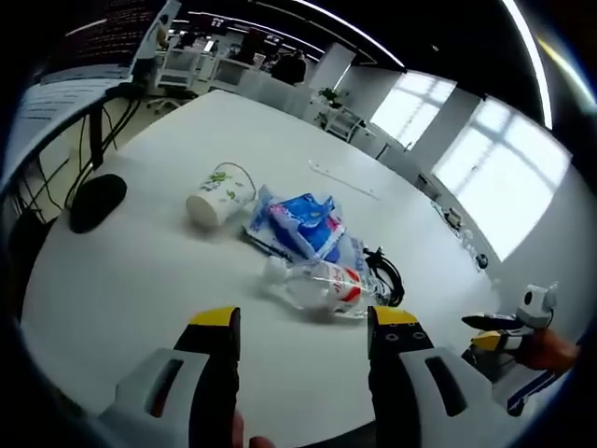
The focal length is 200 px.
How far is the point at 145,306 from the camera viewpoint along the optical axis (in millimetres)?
130

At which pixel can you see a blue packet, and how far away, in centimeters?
(303,222), 26.7 centimeters

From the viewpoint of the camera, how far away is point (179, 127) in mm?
371

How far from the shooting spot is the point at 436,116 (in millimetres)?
2414

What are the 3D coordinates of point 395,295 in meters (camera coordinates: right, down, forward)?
(0.167, 0.134, 0.317)

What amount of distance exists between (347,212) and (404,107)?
4127 mm

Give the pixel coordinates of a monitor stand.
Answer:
(96, 135)

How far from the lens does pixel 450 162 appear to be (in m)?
2.216

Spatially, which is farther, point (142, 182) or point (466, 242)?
point (466, 242)

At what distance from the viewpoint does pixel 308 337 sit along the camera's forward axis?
0.657 feet

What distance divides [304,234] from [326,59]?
19.938 ft

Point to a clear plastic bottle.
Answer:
(322, 286)

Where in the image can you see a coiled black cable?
(385,274)

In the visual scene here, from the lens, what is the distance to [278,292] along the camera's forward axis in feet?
0.743

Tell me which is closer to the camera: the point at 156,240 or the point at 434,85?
the point at 156,240

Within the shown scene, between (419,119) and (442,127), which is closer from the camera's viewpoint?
(442,127)

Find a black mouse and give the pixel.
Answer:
(97, 198)

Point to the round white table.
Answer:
[140, 261]

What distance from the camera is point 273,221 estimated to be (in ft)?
0.913

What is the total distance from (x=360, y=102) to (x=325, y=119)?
231.8cm

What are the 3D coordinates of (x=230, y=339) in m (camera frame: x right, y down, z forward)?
(-0.034, 0.054, 0.075)

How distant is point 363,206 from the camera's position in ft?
1.754

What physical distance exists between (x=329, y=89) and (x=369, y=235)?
365.7cm
